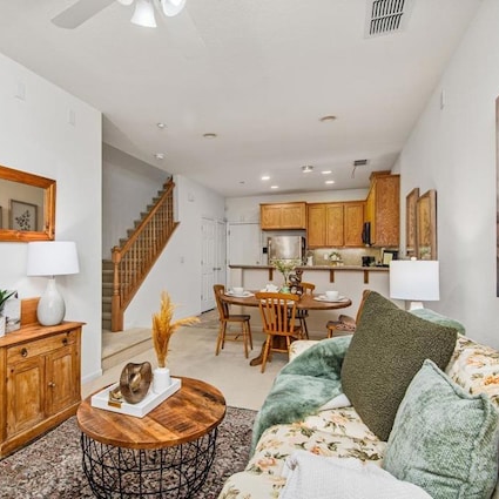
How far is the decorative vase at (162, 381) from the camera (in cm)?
182.2
